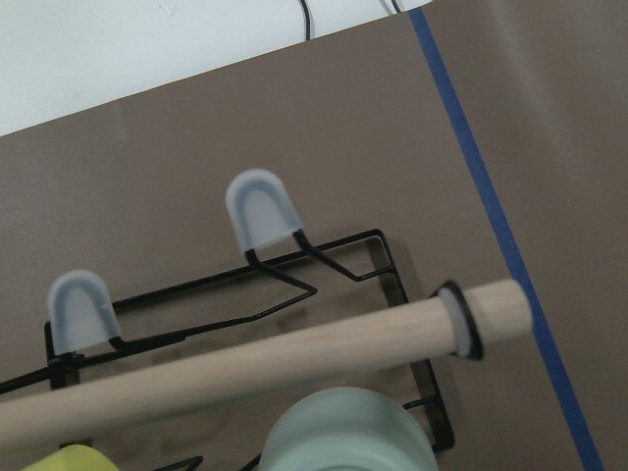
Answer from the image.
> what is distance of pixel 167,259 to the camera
Approximately 12.4 inches.
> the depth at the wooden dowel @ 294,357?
Approximately 4.3 inches.
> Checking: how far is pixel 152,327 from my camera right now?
Approximately 12.0 inches.
